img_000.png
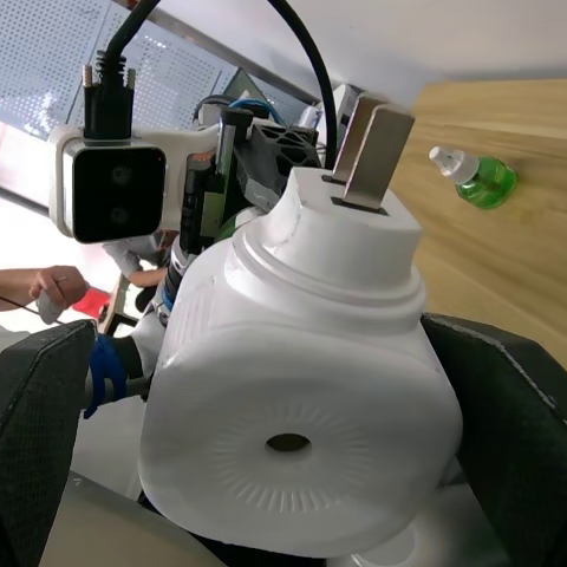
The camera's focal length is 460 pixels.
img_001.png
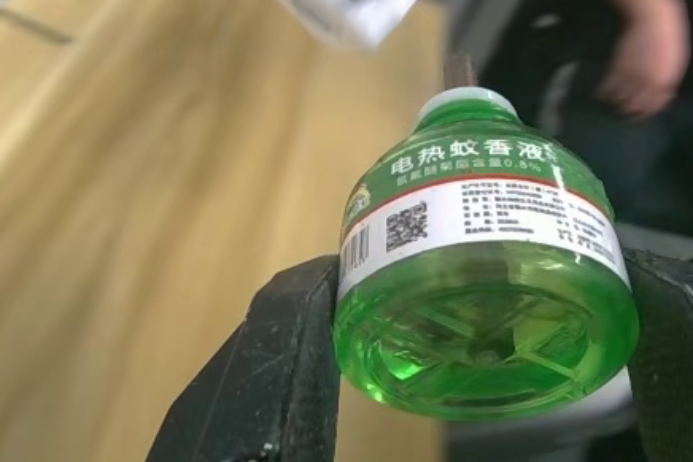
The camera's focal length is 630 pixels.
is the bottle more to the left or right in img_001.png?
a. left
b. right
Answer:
b
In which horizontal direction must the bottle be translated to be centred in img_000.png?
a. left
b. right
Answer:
a
